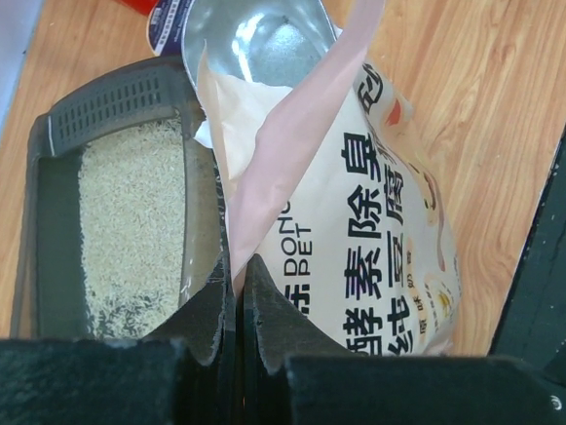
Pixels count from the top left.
need distance pixel 443,146 to pixel 68,155
(Unit: inches) A rough figure will do. Number only.
17
What's the distance from my viewpoint to pixel 380,212? (Unit: inches) A rough figure will do. Number only.
8
what depth is pixel 51,221 at
(Unit: inches) A rough figure will do. Number only.
19
From where the camera is, is pixel 443,146 the more distant one compared to pixel 231,61?
yep
distance from camera to pixel 68,155? (Unit: inches) A rough figure will do. Number only.
20
what is distance of pixel 268,31 to the camera
(Unit: inches) A rough figure will do. Number only.
8
Tell me the distance from the viewpoint to pixel 124,53. (Unit: inches) A rough figure will do. Number only.
22
